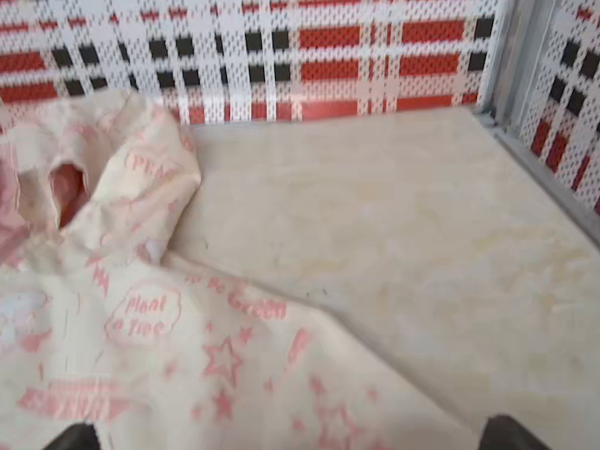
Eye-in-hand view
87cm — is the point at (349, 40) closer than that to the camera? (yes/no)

yes

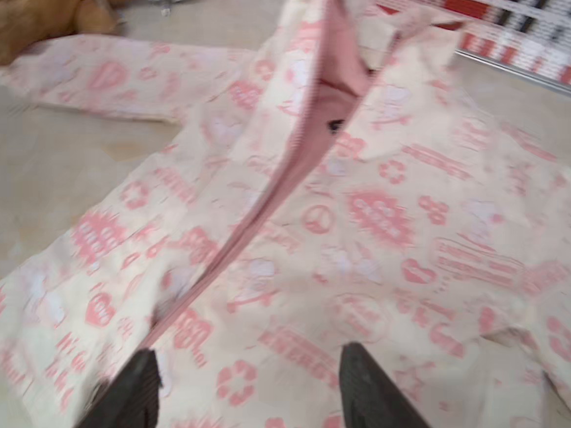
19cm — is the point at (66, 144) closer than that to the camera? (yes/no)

no

